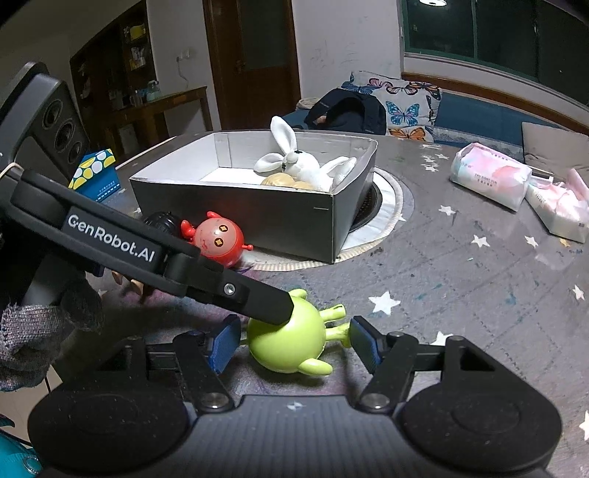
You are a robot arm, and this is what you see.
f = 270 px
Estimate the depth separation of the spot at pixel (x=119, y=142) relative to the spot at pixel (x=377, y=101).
Roughly 2.20 m.
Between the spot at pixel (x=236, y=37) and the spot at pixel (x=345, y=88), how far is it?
roughly 1.40 m
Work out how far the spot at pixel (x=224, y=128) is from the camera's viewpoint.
Roughly 2.41 m.
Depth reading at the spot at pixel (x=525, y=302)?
That's 0.19 m.
